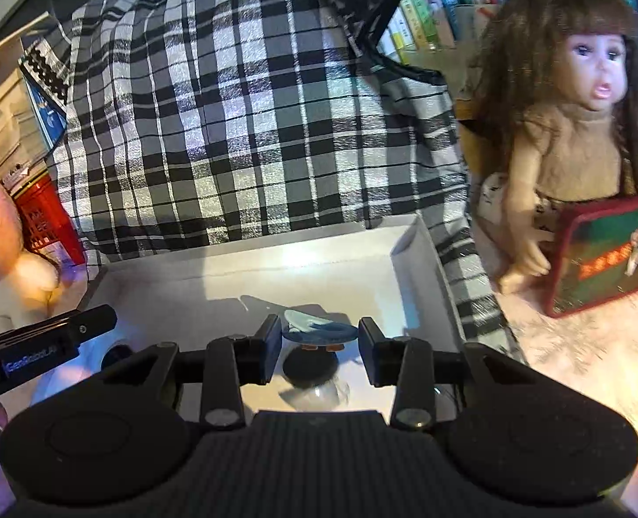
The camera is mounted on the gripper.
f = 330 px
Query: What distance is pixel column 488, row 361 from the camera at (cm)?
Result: Pixel column 488, row 361 sits 7.8 centimeters from the camera.
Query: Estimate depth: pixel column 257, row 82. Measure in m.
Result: The camera is separated from pixel column 257, row 82 by 0.229 meters.
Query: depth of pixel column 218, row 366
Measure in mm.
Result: From the viewpoint of this photo, pixel column 218, row 366 is 77 millimeters away.
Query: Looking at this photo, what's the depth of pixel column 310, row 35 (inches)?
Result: Measured from the camera, pixel column 310, row 35 is 8.2 inches away.
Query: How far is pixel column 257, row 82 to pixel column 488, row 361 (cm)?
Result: As the crow flies, pixel column 257, row 82 to pixel column 488, row 361 is 24.4 centimeters.
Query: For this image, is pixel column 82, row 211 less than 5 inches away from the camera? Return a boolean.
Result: false
